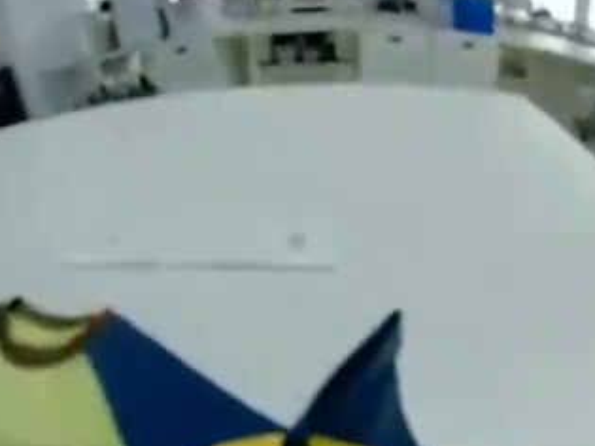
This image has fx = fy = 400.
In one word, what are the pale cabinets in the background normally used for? Storage
What is the distance between the camera and the point near (x=357, y=380) in cm? Say it as you would aloud. fifteen centimetres
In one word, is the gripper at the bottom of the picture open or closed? Open
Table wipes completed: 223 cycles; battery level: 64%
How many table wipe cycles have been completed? 223 table wipe cycles have been completed.
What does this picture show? A wide white tabletop with a thin, flat white item lying on it, blue and yellow shapes along the bottom edge, and a blurry room with pale cabinets behind.
